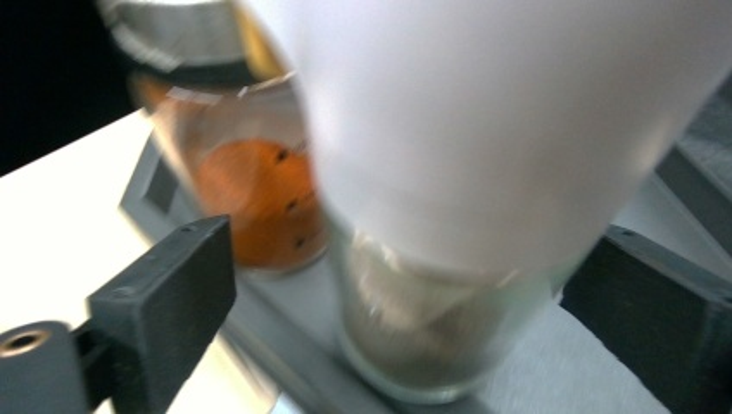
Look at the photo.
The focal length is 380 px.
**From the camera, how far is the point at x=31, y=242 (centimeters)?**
33.4

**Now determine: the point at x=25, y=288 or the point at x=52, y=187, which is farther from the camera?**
point at x=52, y=187

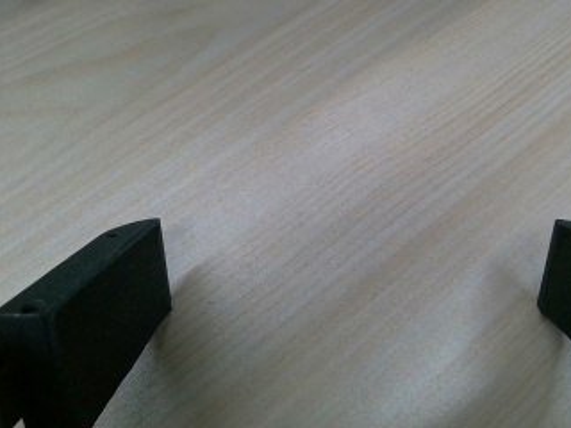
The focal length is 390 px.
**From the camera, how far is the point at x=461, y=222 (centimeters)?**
15.8

